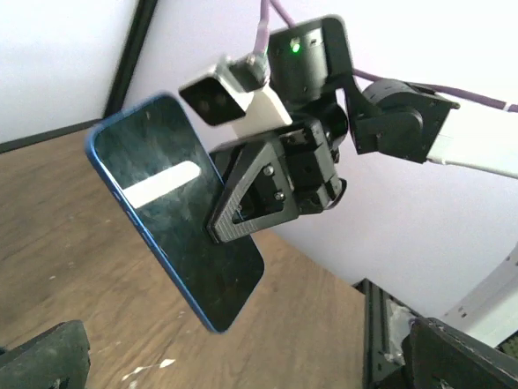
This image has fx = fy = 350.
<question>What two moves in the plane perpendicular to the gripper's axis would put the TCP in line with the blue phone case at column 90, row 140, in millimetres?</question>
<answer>75 mm left, 35 mm up</answer>
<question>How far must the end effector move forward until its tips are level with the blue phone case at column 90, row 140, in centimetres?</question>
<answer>9.2 cm</answer>
